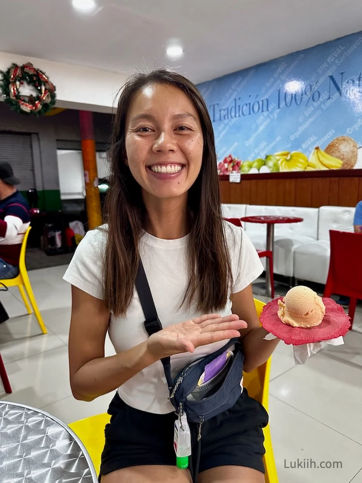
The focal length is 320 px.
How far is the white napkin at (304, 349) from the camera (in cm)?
80.1
